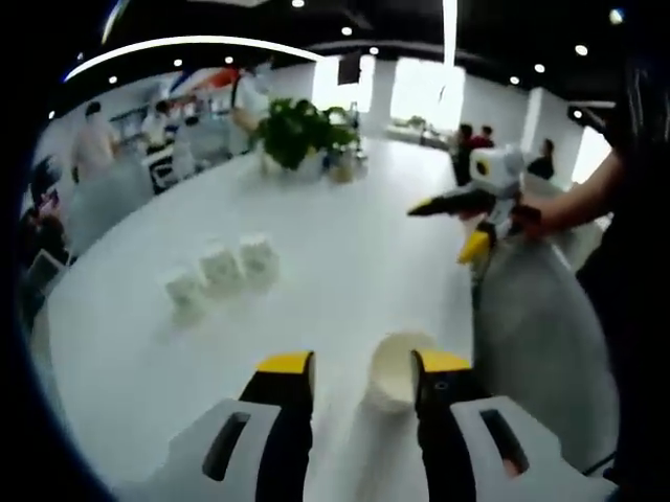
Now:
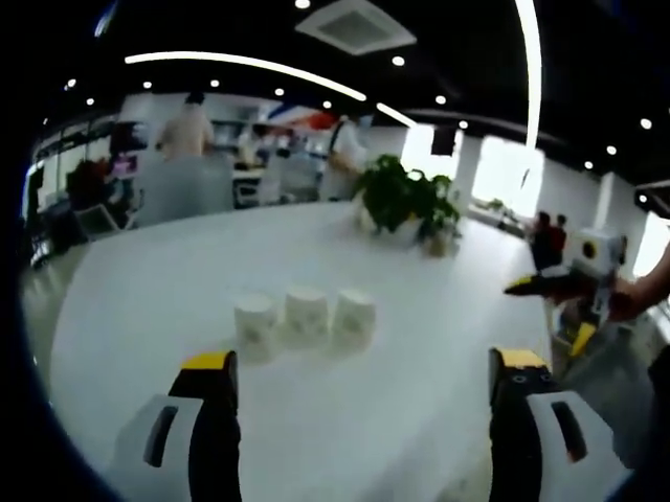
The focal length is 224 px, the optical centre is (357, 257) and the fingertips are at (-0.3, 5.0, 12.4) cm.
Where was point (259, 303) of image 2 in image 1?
[176, 273]
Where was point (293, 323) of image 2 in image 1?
[211, 279]
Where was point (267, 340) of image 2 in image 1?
[195, 300]
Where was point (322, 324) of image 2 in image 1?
[233, 272]
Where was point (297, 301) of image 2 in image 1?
[207, 260]
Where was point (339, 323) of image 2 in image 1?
[247, 266]
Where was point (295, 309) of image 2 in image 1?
[208, 267]
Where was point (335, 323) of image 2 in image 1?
[243, 267]
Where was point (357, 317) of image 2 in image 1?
[257, 257]
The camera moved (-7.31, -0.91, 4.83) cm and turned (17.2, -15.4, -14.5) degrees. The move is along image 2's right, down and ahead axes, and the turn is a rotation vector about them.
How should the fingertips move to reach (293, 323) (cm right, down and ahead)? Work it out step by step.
Match in image 1: (211, 279)
Lens distortion: too large to triangulate
Estimated depth: about 27.8 cm
Right of the camera: about -8.4 cm
Down from the camera: about 8.8 cm
From the fingertips = (right, down, depth) - fingertips = (-8.4, 8.8, 27.8) - (-0.3, 5.0, 12.4) = (-8.1, 3.8, 15.4) cm
Between the fingers? no
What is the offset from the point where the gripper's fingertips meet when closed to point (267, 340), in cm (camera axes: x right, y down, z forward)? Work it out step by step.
Match in image 1: (195, 300)
Lens distortion: too large to triangulate
Estimated depth: about 24.8 cm
Right of the camera: about -11.2 cm
Down from the camera: about 10.3 cm
From the fingertips = (right, down, depth) - fingertips = (-11.2, 10.3, 24.8) - (-0.3, 5.0, 12.4) = (-10.9, 5.3, 12.4) cm
Between the fingers? no
